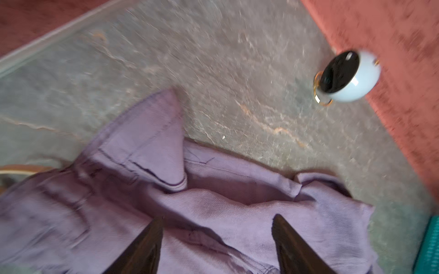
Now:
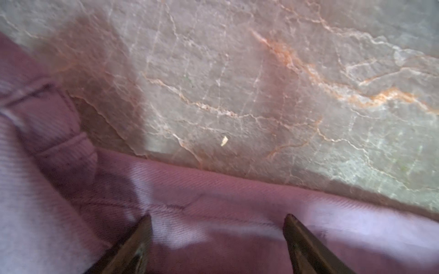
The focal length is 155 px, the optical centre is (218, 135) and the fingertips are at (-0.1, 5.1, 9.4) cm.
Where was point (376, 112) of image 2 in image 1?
[275, 134]
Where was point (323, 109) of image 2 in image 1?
[258, 131]
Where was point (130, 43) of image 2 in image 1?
[193, 96]
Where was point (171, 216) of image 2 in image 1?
[200, 166]
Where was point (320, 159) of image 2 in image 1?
[257, 149]
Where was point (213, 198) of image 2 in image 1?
[217, 160]
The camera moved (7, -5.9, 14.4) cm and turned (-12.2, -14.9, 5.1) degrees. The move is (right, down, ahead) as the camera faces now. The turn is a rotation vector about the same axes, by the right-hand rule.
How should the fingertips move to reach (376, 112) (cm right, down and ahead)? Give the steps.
In image 1: (275, 134)
Lens distortion: small
With the camera's turn undone = (275, 134) rotated by (12.2, 14.9, -5.1) degrees = (328, 89)
Disparity in x = 328 − 376 = -48 px
Pixels from centre = 328 − 218 = 110 px
Depth = (focal length × move right − pixels from centre × move ahead) / disparity = (155 × 7 − 110 × 14.4) / (-48) = (1085 − 1584) / (-48) = -499 / (-48) = 10.4 cm
Right of the camera = (x − centre x) × depth / focal length = (376 − 218) × 10.4 / 155 = 10.6 cm
Down from the camera = (y − centre y) × depth / focal length = (112 − 135) × 10.4 / 155 = -1.5 cm
From the fingertips = (right, down, depth) − fingertips = (10.6, -1.5, 10.4) − (-0.1, 5.1, 9.4) = (10.7, -6.6, 1.0) cm
Would closing now pinch that exact spot? no
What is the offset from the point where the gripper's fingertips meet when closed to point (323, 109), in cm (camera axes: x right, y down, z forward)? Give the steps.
In image 1: (258, 131)
Lens distortion: small, but non-square pixels can throw off triangulation
Estimated depth ≈ 10.4 cm
Right of the camera ≈ 7.1 cm
Down from the camera ≈ -1.6 cm
From the fingertips = (right, down, depth) − fingertips = (7.1, -1.6, 10.4) − (-0.1, 5.1, 9.4) = (7.2, -6.7, 1.0) cm
Would closing now pinch that exact spot? no
